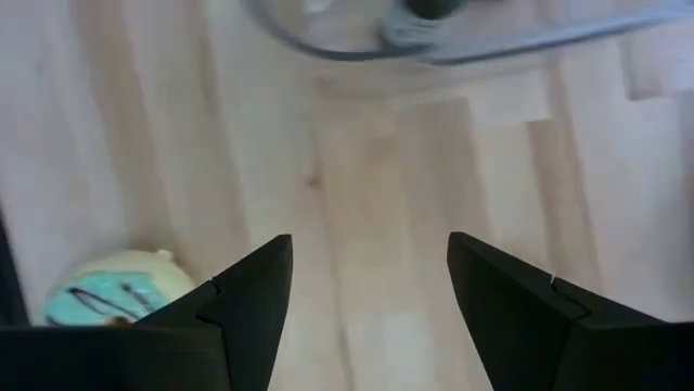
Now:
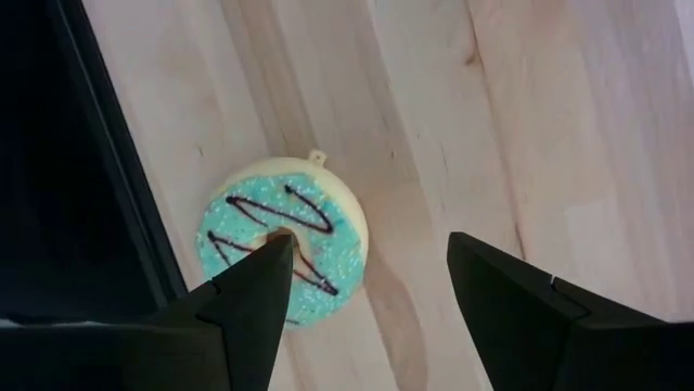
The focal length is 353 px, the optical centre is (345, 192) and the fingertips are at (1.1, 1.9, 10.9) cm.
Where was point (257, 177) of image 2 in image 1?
[102, 273]
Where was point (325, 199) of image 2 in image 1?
[158, 298]
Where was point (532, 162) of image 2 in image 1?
[359, 276]
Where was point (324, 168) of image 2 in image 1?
[169, 266]
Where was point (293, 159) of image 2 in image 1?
[143, 254]
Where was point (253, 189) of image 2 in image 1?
[95, 284]
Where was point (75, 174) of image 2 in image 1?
out of view
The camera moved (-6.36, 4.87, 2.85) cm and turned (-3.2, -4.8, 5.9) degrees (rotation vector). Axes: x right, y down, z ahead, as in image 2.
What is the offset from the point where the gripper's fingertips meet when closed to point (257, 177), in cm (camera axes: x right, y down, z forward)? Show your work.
In image 1: (102, 273)
Lens distortion: small
With the camera's turn undone = (102, 273) rotated by (3.2, 4.8, -5.9) degrees = (154, 270)
Shift in x = 154 - 257 = -103 px
Pixels from centre = 154 - 345 = -191 px
Depth = (focal length * move right - pixels from centre * move ahead) / shift = (353 * (-6.36) - (-191) * 2.85) / (-103) = (-2245.08 - (-544.35)) / (-103) = -1700.73 / (-103) = 16.5 cm
Right of the camera = (x - centre x) * depth / focal length = (257 - 345) * 16.5 / 353 = -4.1 cm
Down from the camera = (y - centre y) * depth / focal length = (177 - 192) * 16.5 / 353 = -0.7 cm
Offset = (right, down, depth) - fingertips = (-4.1, -0.7, 16.5) - (1.1, 1.9, 10.9) = (-5.2, -2.6, 5.6) cm
If I closed now, would that point be between the fingertips? no
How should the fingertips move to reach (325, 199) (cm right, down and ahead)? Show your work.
In image 1: (158, 298)
Lens distortion: small
With the camera's turn undone = (158, 298) rotated by (3.2, 4.8, -5.9) degrees = (207, 289)
Shift in x = 207 - 325 = -118 px
Pixels from centre = 207 - 345 = -138 px
Depth = (focal length * move right - pixels from centre * move ahead) / shift = (353 * (-6.36) - (-138) * 2.85) / (-118) = (-2245.08 - (-393.3)) / (-118) = -1851.78 / (-118) = 15.7 cm
Right of the camera = (x - centre x) * depth / focal length = (325 - 345) * 15.7 / 353 = -0.9 cm
Down from the camera = (y - centre y) * depth / focal length = (199 - 192) * 15.7 / 353 = 0.3 cm
Offset = (right, down, depth) - fingertips = (-0.9, 0.3, 15.7) - (1.1, 1.9, 10.9) = (-2.0, -1.6, 4.8) cm
If I closed now, would that point be between the fingertips? no
